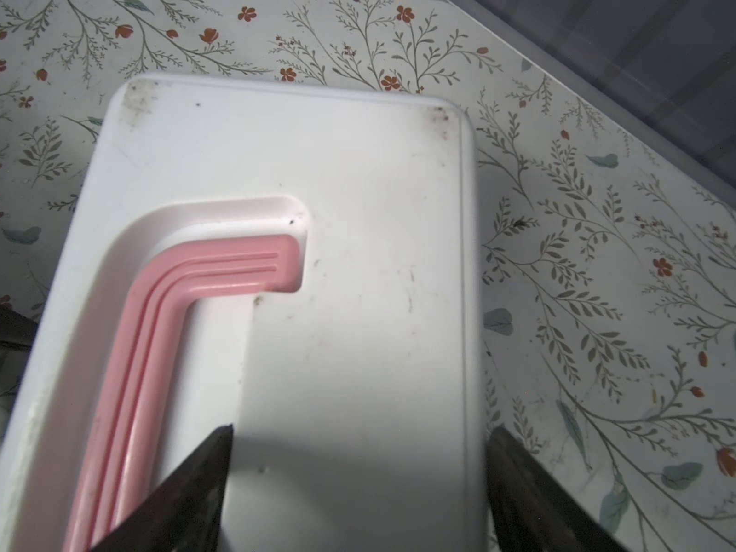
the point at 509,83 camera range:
27.7 centimetres
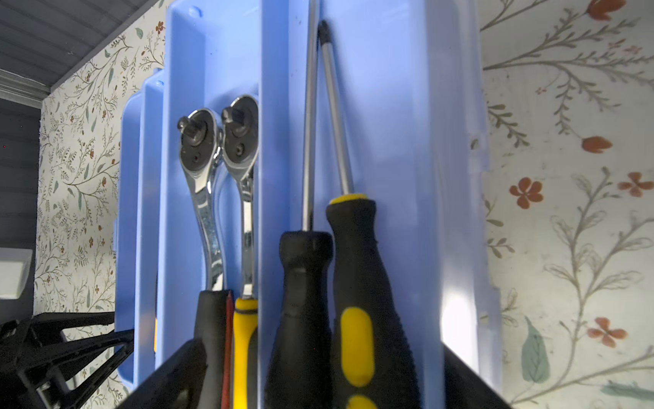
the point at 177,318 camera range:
12.7 centimetres
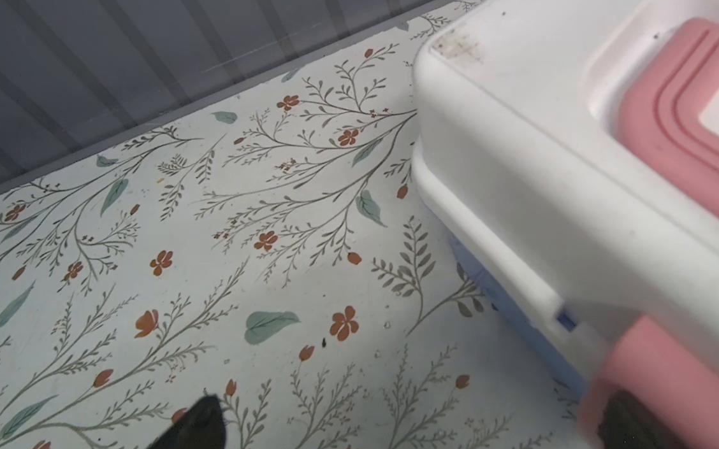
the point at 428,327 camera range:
22.4 centimetres
